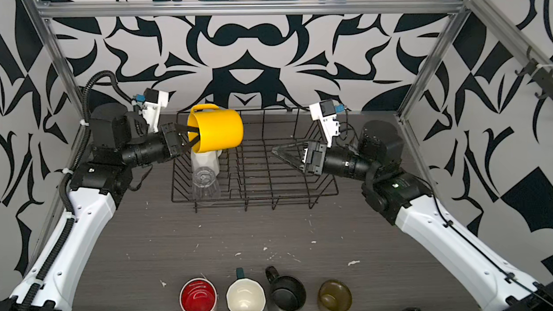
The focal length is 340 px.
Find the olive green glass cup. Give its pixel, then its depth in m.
(334, 296), 0.822 m
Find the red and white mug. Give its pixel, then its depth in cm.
(197, 296), 81.5 cm
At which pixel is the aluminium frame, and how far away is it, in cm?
(467, 2), 91.8 cm
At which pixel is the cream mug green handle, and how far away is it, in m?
(246, 299), 0.810 m
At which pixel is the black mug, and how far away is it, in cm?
(288, 293), 83.0 cm
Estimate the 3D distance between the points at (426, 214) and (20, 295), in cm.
57.6
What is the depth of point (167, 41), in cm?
105.4
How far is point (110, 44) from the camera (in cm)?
106.2
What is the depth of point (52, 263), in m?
0.43
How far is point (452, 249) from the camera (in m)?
0.48
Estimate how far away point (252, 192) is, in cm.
99.5
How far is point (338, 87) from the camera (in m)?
1.20
